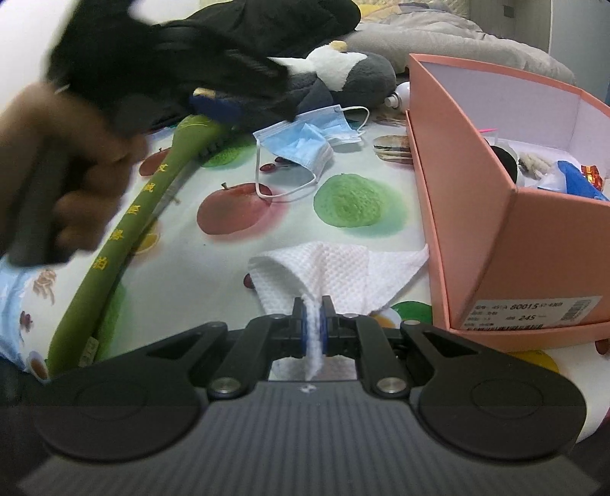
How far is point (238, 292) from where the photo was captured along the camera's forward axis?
8.20 inches

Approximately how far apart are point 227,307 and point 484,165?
186 millimetres

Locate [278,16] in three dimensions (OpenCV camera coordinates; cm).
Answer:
(-6.6, -45.1, 45.2)

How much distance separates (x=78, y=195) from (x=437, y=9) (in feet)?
5.258

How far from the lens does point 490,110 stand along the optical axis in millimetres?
322

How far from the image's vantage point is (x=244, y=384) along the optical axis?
0.056 metres

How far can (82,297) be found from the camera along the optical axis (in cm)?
18.9

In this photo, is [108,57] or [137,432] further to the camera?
[108,57]

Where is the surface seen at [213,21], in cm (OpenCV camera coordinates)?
(-23.0, -51.0, 49.9)

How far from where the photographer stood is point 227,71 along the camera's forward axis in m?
0.132

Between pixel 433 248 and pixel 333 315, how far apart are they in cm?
11.3

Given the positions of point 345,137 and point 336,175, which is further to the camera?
point 345,137

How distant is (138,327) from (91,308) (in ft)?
0.176

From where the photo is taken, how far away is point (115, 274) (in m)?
0.222

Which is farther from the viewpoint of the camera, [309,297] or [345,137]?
[345,137]

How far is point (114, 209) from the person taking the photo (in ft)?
0.445

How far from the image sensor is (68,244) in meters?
0.112

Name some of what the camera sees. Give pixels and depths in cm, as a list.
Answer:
- pink box (492, 214): 9.1 cm
- long green stuffed stick (141, 214): 26.5 cm
- white textured cloth (328, 274): 15.8 cm
